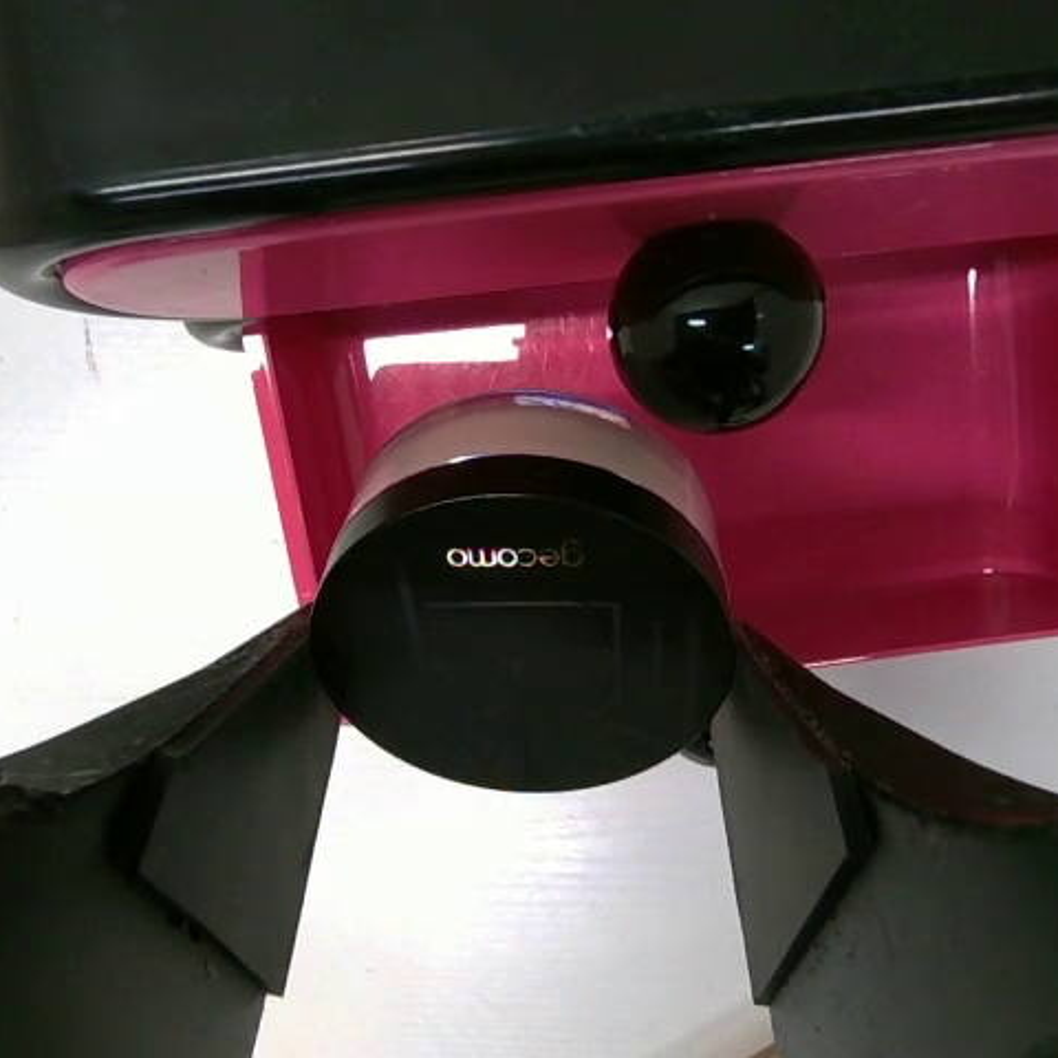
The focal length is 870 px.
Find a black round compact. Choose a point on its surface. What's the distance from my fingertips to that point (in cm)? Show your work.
Where the fingertips would meet: pixel (524, 634), depth ≈ 14.9 cm
Black round compact: pixel (523, 627), depth ≈ 11.9 cm
Ahead = object depth − fingertip depth = 11.9 − 14.9 = -3.0 cm
Right of the fingertips ≈ 0.1 cm
Down from the fingertips ≈ -0.4 cm
Distance = √(ahead² + right² + down²) = √((-3.0)² + 0.1² + (-0.4)²) = 3.0 cm
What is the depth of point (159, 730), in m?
0.090
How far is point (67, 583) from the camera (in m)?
0.284
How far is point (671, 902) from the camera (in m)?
0.289
